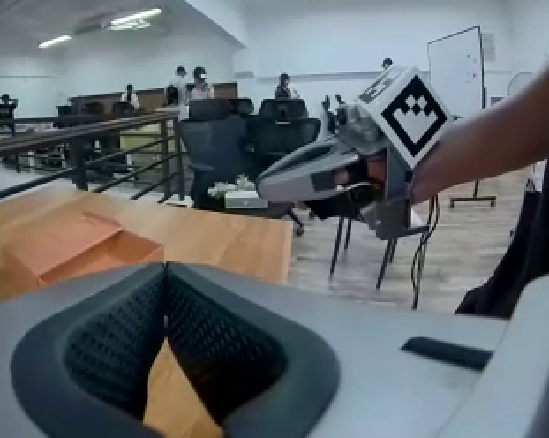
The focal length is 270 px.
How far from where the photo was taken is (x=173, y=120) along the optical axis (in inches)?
98.87

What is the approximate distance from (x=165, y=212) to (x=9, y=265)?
541mm

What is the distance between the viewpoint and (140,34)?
15.010 feet

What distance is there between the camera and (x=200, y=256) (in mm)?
726

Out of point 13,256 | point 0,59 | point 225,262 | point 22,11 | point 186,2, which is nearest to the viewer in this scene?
point 13,256

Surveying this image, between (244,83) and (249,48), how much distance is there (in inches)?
32.69

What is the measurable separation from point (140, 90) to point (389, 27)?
577.1cm

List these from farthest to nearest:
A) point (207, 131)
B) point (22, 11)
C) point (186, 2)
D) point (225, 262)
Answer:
point (22, 11)
point (186, 2)
point (207, 131)
point (225, 262)

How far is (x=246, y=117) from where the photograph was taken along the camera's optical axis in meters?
2.33

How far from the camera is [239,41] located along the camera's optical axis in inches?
180.20

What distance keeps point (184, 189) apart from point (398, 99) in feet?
10.04

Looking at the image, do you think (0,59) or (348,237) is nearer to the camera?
(348,237)

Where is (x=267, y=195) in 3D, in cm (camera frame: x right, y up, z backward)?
(-0.7, 2.4, -28.5)

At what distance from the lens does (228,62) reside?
525.8 cm

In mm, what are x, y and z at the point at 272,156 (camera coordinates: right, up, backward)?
(0, 498, -2197)

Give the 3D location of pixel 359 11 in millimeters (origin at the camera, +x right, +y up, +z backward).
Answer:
(2186, 4144, -4885)

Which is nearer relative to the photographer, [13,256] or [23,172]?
[13,256]

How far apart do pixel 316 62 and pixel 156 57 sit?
3696 mm

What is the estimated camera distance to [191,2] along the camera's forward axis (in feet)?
7.88

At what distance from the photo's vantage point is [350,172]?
26.9cm

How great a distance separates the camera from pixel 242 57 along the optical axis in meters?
5.37

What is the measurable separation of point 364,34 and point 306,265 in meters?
5.33

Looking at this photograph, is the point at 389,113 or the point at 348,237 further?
the point at 348,237
